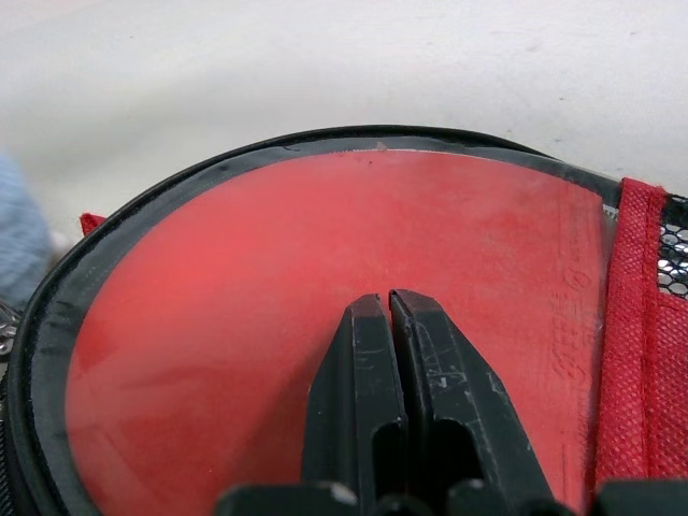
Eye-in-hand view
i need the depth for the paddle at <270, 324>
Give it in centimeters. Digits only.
11.3
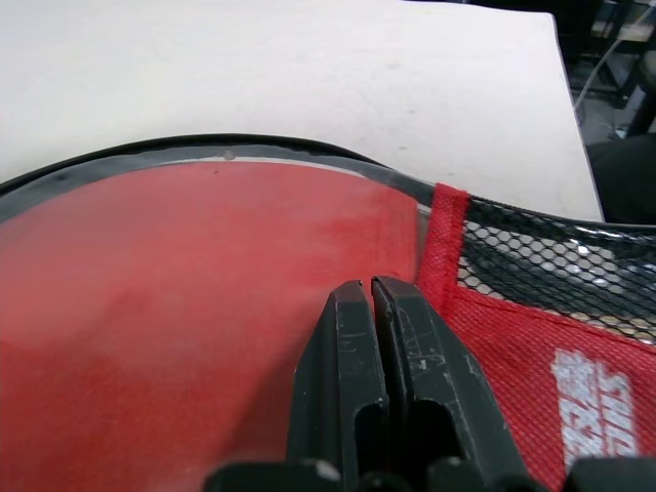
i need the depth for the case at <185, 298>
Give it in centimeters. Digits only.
10.8
